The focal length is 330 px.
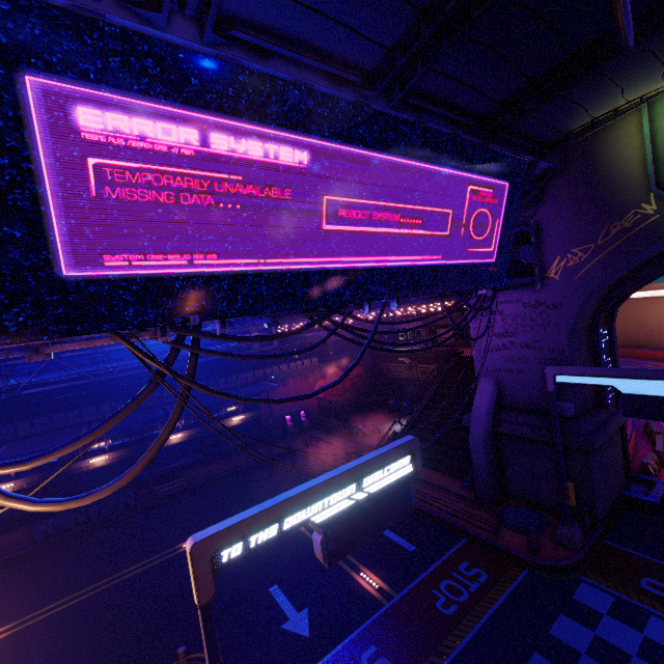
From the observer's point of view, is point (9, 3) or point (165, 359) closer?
point (9, 3)

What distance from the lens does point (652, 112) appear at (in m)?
11.0

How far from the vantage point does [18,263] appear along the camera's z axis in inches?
182

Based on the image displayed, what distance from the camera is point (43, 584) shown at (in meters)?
15.8

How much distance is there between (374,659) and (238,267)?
12403mm

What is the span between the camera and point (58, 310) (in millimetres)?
5023

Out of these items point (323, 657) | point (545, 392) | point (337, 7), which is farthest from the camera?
point (545, 392)

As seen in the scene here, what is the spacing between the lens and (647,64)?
8.48 m

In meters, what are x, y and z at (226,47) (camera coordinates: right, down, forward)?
(-1.79, -4.84, 5.64)

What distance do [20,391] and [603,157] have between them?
106ft

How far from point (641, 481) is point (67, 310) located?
79.4 ft

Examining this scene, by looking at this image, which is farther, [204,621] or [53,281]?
[204,621]

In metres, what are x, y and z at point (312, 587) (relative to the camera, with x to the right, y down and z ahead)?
(-0.77, 10.29, 13.36)

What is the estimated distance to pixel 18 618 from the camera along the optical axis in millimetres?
13938

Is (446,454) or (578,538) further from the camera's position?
(446,454)

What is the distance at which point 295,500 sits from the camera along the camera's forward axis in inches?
242

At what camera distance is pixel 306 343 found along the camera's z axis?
34781 mm

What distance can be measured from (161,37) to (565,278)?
51.5ft

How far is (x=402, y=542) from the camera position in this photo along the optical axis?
15.2m

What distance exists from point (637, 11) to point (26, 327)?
12.6 metres

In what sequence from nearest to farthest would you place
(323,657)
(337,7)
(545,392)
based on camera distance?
1. (337,7)
2. (323,657)
3. (545,392)

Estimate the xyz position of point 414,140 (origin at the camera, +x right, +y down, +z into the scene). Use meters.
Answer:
(2.04, -4.74, 8.23)

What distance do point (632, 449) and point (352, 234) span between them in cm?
2221
